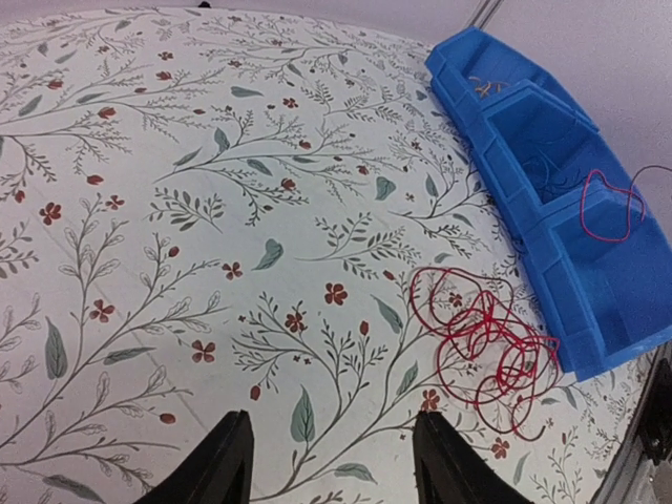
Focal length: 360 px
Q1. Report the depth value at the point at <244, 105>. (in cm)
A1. 30.3 cm

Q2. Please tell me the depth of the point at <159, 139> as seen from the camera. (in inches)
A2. 9.6 in

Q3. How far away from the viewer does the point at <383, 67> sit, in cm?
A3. 46.1 cm

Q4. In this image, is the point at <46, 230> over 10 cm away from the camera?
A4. Yep

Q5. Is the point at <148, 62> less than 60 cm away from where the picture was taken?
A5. Yep

